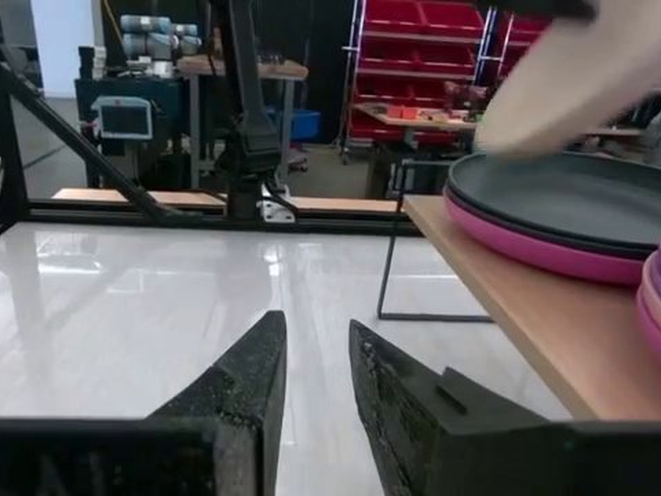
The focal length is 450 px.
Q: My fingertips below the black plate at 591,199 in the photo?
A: yes
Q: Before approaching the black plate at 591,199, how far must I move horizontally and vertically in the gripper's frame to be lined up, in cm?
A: 26.3 centimetres right, 3.5 centimetres down
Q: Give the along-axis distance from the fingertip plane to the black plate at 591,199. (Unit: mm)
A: 270 millimetres
